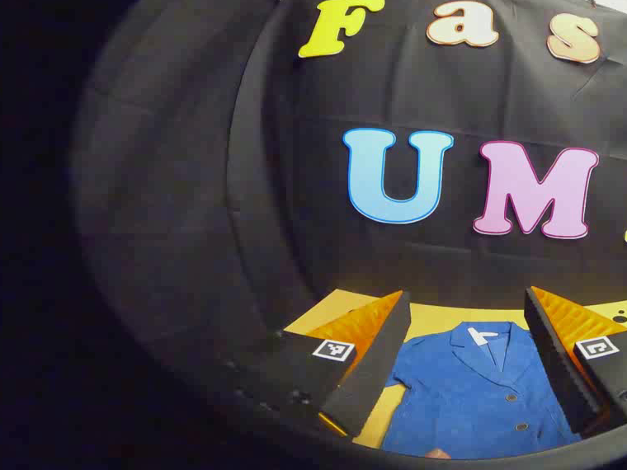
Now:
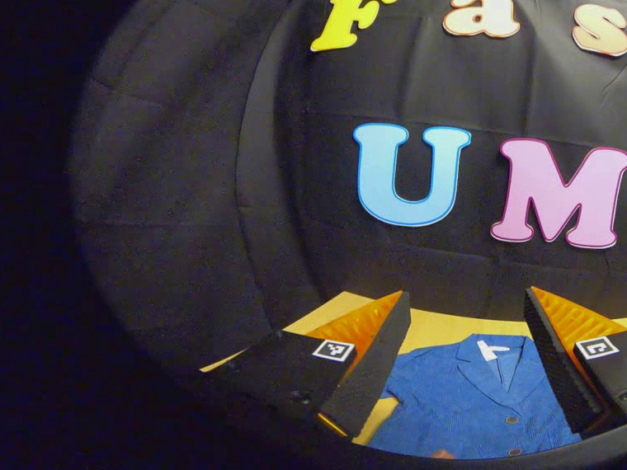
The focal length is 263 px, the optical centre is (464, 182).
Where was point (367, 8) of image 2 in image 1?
[354, 15]
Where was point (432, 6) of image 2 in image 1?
[416, 14]
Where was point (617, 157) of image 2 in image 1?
[586, 156]
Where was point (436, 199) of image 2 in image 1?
[422, 198]
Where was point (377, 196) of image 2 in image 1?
[367, 196]
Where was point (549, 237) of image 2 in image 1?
[526, 229]
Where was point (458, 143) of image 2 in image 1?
[441, 145]
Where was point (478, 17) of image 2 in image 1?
[459, 27]
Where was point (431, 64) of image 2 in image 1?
[415, 71]
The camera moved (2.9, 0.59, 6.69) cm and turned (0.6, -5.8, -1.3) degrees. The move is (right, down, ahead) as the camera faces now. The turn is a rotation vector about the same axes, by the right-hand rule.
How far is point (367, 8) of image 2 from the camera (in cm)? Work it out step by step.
In image 1: (354, 15)
Lens distortion: too large to triangulate
Depth ≈ 70.4 cm
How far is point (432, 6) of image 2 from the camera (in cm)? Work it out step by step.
In image 1: (416, 14)
Lens distortion: too large to triangulate
Depth ≈ 68.9 cm
